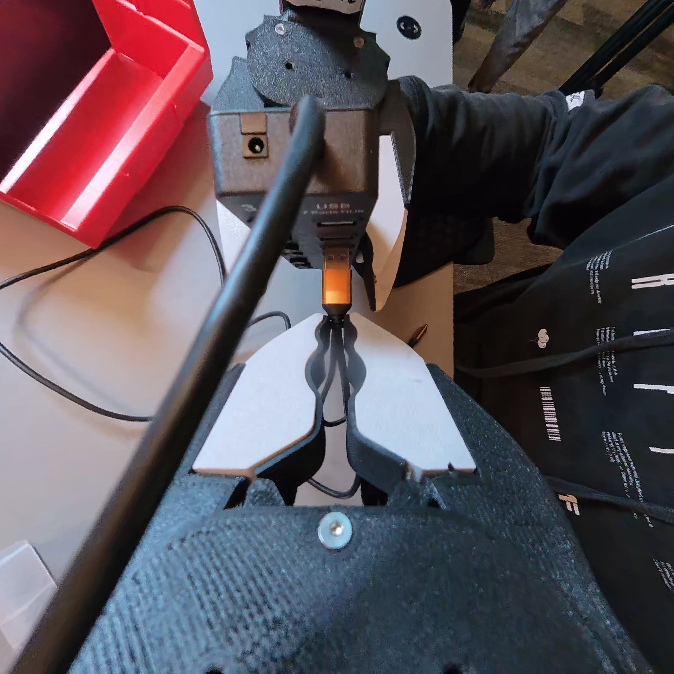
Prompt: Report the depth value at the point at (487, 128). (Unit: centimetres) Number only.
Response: 25.7

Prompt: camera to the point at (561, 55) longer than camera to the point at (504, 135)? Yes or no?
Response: yes

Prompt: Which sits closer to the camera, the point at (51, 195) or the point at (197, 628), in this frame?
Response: point at (197, 628)

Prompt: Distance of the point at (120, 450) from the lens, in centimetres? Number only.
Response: 24.5

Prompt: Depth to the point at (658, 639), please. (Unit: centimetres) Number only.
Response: 18.7

